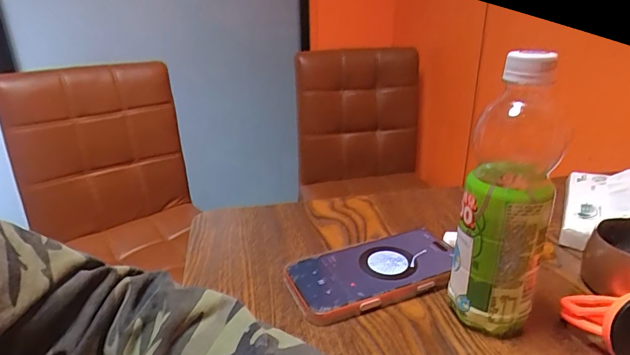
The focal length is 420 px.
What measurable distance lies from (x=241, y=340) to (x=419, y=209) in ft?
1.156

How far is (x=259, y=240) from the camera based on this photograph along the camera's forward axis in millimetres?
459

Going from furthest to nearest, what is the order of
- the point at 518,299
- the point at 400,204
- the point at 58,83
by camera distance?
the point at 58,83
the point at 400,204
the point at 518,299

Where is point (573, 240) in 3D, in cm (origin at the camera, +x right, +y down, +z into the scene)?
(27.5, 6.7, 44.5)

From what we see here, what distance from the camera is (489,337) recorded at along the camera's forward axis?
1.069ft

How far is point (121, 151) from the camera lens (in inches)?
42.29

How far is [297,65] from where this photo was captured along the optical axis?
1.369 meters

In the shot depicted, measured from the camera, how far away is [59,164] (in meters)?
1.001

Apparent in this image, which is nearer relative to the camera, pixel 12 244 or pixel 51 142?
pixel 12 244

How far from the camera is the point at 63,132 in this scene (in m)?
1.008

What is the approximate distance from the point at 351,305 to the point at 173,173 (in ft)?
3.003

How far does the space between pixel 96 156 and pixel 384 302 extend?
3.067 feet

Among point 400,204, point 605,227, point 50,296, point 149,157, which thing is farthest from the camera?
point 149,157

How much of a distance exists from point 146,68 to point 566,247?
1002 millimetres

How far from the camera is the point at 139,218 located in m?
1.159

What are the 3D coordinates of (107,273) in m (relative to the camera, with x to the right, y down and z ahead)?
(-0.146, 0.068, 0.294)

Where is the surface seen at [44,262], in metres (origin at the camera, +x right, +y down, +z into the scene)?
(-0.170, 0.054, 0.263)

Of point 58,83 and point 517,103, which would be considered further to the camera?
point 58,83

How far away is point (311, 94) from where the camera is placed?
1.321 meters

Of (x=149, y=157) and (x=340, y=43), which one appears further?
(x=340, y=43)

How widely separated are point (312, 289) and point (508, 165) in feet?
0.624

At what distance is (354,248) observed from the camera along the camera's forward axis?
1.393 feet

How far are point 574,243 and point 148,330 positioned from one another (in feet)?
1.390
